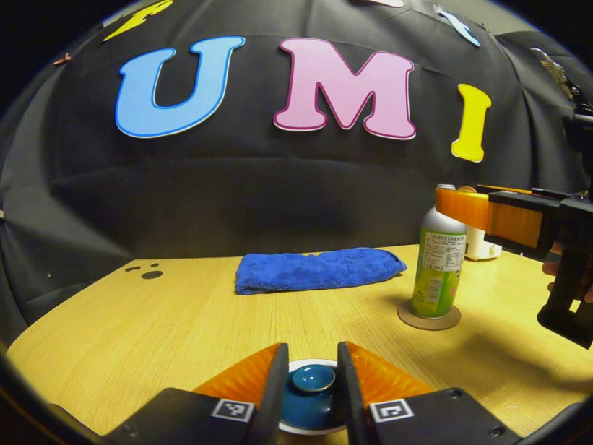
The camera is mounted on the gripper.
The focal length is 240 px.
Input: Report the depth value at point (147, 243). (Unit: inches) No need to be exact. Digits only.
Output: 21
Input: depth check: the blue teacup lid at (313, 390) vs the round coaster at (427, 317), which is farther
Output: round coaster
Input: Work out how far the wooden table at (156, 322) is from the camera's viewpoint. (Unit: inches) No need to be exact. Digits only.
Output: 10
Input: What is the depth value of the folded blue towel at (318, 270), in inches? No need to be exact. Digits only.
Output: 17
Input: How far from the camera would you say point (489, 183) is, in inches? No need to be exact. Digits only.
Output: 23
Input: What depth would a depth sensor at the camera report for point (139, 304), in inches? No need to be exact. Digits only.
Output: 12
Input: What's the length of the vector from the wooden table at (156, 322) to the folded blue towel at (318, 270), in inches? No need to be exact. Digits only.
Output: 12
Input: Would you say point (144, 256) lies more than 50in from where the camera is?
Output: No.
